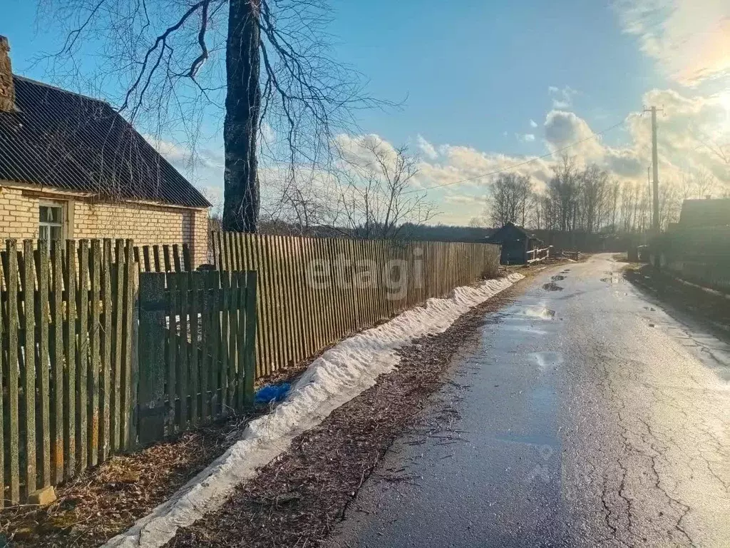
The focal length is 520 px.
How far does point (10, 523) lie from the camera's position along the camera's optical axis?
313 cm

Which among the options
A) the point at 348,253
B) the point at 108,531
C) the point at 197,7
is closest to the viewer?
the point at 108,531

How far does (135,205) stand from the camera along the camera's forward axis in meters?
13.0

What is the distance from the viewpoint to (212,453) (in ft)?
14.4

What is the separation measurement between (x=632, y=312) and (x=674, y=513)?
12.3m

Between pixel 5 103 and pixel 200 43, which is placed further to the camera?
pixel 5 103

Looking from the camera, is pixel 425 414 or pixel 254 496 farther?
pixel 425 414

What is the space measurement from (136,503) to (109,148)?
685 cm

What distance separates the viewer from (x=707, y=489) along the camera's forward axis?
12.6 feet

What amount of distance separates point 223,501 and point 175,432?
1337 millimetres

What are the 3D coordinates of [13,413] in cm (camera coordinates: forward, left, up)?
(326, 220, -87)

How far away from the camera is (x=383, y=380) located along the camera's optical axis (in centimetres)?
702

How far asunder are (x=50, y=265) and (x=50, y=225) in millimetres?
10709

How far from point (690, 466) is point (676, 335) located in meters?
7.65

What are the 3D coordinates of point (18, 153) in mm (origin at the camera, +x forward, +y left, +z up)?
(12062, 8026, 2785)

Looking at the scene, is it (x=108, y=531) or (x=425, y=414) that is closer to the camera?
(x=108, y=531)

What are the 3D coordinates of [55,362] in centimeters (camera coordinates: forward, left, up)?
(357, 212, -61)

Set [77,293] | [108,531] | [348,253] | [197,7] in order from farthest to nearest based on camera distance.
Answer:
[348,253] > [197,7] > [77,293] > [108,531]

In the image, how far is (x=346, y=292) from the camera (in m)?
9.78

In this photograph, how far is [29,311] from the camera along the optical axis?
3.36 m

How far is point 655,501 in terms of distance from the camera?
364 centimetres

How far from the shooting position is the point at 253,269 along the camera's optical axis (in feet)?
22.0

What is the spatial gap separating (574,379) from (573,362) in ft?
3.72
